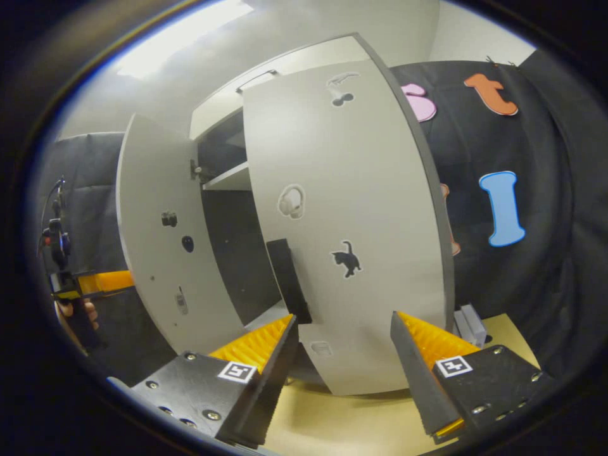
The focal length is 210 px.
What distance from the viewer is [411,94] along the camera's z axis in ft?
2.00

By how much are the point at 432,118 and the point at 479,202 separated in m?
0.41

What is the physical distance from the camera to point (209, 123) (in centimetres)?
44.7

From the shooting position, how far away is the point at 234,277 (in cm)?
55.5

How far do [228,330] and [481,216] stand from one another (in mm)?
891

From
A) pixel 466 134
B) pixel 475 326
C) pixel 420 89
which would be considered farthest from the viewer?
pixel 420 89

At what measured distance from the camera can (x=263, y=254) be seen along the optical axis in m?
0.70

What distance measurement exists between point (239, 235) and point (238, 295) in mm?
206

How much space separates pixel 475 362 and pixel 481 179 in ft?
2.43

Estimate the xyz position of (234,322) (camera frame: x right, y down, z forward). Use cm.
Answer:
(-20.3, 28.7, 49.1)

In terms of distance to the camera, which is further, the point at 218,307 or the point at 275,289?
the point at 275,289

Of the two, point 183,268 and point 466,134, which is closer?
point 183,268

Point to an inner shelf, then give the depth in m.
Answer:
[227,177], 0.485 m

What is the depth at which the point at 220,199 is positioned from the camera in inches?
22.47

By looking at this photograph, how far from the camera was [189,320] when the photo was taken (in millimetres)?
373

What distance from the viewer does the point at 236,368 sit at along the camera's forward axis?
68mm

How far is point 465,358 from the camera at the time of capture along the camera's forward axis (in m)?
0.05

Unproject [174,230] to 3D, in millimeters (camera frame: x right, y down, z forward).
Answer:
(-304, 5, 408)
